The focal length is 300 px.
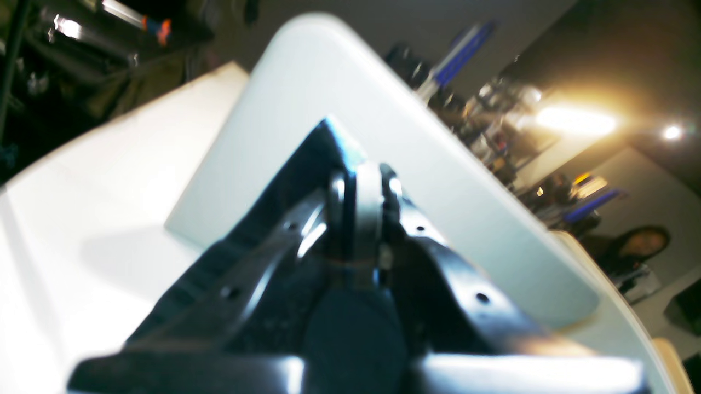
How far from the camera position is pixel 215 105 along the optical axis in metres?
0.935

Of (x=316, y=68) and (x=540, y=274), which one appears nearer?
(x=316, y=68)

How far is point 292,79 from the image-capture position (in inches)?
13.97

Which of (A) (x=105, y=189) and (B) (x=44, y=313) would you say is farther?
(A) (x=105, y=189)

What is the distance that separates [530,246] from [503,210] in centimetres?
9.6

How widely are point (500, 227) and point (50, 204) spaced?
710mm

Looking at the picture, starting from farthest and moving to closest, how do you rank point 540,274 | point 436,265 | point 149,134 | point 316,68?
point 149,134 > point 540,274 > point 316,68 > point 436,265

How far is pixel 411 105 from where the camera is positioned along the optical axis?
36.1 centimetres

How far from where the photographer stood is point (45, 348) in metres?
0.360

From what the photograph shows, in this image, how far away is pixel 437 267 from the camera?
6.8 cm

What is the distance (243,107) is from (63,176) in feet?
1.264

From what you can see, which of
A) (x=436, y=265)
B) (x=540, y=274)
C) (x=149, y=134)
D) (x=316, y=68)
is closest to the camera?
(x=436, y=265)

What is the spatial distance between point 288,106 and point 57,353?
1.394 ft

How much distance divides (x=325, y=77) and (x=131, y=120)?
0.583m

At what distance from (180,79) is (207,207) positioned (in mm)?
615

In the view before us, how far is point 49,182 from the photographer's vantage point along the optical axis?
0.481m

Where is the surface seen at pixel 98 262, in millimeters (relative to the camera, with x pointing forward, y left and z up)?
(456, 400, -97)

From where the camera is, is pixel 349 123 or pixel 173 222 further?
pixel 173 222

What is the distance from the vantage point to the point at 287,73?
351 mm

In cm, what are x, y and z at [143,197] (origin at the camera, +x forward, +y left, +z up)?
(57.5, 41.3, 0.5)

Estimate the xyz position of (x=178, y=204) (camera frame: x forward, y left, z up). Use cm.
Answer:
(51.5, 30.8, -0.8)

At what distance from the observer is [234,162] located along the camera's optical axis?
1.444ft

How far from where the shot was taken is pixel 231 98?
40.26 inches
